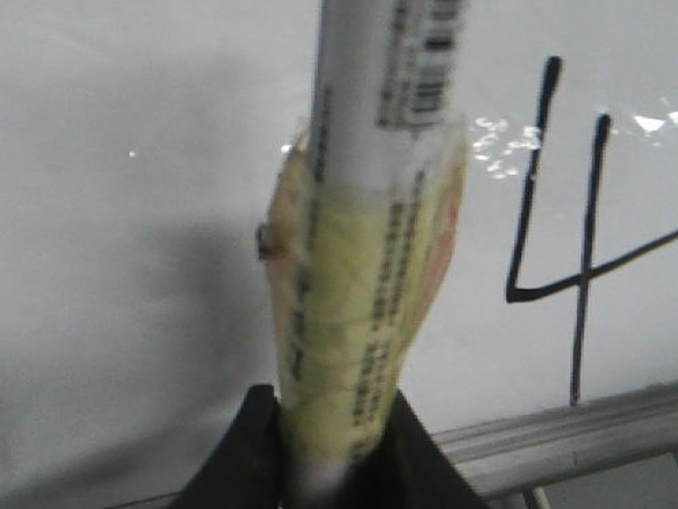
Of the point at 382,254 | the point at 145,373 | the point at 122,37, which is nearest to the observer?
the point at 382,254

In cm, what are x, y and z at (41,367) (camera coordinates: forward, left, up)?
(13.5, 6.0, -2.3)

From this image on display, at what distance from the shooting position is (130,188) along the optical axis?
0.430 feet

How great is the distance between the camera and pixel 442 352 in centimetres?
17.0

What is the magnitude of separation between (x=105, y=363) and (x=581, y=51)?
5.04 inches

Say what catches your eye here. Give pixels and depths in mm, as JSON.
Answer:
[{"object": "marker", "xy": [370, 259], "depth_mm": 78}]

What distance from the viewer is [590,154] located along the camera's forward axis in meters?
0.168

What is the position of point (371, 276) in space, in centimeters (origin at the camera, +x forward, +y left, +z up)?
(8.0, -0.4, -0.3)

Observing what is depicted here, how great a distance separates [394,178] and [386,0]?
0.061ft

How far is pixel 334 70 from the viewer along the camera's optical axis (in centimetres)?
6.8

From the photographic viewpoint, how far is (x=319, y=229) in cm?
7.7

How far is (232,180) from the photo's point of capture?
5.41 inches

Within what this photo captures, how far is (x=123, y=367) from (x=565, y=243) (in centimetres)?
11.1

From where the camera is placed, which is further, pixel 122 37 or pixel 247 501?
pixel 122 37

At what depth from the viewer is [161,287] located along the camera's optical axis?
139 mm

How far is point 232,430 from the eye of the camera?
95 mm

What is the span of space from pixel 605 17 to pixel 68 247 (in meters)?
0.130

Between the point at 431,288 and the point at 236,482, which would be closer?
the point at 236,482
